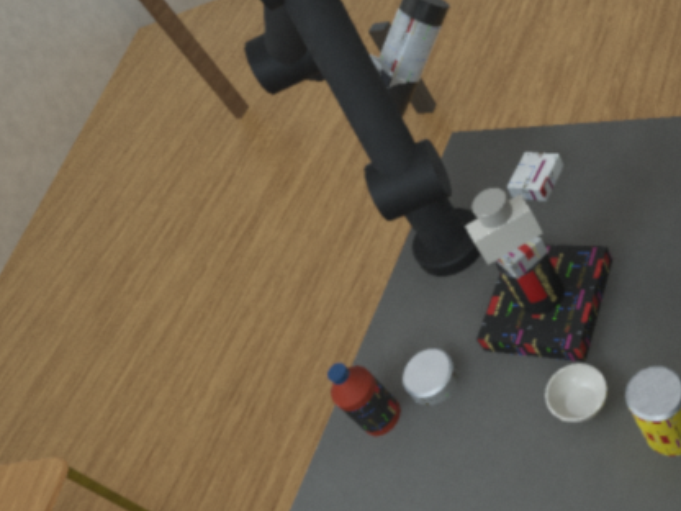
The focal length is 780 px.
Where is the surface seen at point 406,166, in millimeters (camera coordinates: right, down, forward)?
(105, -141, 1223)

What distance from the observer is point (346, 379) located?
1153 mm

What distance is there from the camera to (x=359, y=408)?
1169 mm

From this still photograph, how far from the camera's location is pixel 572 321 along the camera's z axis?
1.123m

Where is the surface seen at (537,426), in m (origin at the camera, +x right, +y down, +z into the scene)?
(0.281, 0.245, 1.094)

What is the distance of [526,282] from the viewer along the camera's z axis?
1.098 meters

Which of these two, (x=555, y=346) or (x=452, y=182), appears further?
(x=452, y=182)

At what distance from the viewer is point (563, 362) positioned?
1.132 metres

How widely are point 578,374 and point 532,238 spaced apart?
0.684ft

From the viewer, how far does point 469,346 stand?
124.1cm

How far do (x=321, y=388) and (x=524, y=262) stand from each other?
5.046 feet

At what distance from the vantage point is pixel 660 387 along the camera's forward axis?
915mm

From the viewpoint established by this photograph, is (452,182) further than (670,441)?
Yes

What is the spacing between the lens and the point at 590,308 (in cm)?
112.1

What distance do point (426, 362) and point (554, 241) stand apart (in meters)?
0.300

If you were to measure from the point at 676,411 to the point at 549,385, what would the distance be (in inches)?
8.73
